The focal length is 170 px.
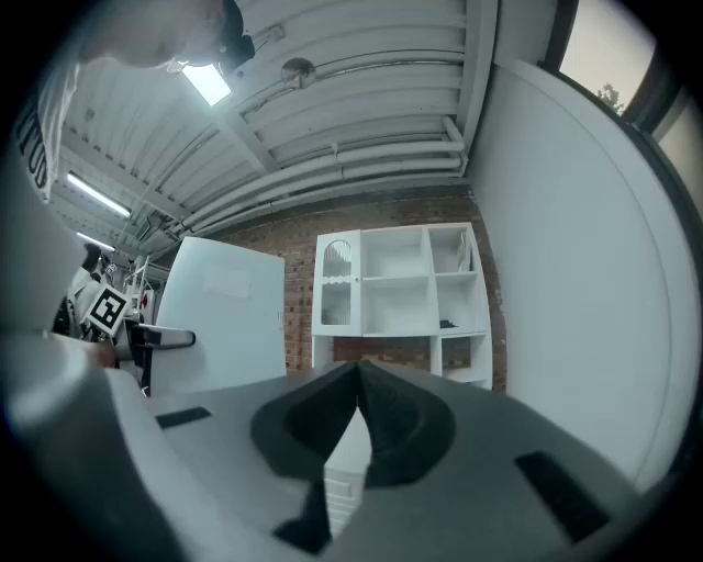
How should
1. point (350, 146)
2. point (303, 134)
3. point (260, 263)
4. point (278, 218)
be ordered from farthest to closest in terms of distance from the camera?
point (278, 218) > point (350, 146) > point (303, 134) > point (260, 263)

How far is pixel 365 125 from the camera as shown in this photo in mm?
1185

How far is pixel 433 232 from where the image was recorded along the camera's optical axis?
0.974 meters

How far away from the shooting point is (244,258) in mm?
328

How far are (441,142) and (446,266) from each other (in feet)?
3.068

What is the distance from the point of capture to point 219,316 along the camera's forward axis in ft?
0.831

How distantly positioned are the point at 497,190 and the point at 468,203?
327 millimetres

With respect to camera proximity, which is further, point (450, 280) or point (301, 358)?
point (301, 358)

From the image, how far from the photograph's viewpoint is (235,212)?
171.7 centimetres

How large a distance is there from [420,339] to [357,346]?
447mm

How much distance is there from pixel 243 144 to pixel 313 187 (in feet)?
2.563

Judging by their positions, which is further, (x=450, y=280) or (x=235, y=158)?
(x=235, y=158)

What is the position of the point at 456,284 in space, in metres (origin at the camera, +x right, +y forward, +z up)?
(0.687, 1.019, -0.038)

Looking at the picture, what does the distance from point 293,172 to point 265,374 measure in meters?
1.505

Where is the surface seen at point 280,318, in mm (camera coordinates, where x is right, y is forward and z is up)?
(-166, 349, -89)

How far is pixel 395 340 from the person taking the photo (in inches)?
43.46

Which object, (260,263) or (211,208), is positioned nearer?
(260,263)

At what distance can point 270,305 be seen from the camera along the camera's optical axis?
0.340m

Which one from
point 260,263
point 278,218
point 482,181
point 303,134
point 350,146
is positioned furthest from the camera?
point 278,218

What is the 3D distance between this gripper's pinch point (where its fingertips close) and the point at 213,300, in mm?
298

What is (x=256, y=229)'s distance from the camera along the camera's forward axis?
1792 mm

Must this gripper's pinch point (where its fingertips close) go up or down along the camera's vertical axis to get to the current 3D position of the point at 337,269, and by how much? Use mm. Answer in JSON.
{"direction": "up", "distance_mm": 112}

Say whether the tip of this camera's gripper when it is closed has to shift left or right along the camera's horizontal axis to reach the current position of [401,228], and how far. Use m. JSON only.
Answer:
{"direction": "right", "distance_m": 0.301}

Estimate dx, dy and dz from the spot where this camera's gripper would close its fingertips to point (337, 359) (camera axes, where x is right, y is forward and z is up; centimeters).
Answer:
(-11.9, 106.1, -55.0)

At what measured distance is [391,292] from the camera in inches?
44.56

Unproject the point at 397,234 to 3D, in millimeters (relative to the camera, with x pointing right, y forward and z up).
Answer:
(279, 1050, 295)

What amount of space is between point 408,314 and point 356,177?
4.204 feet
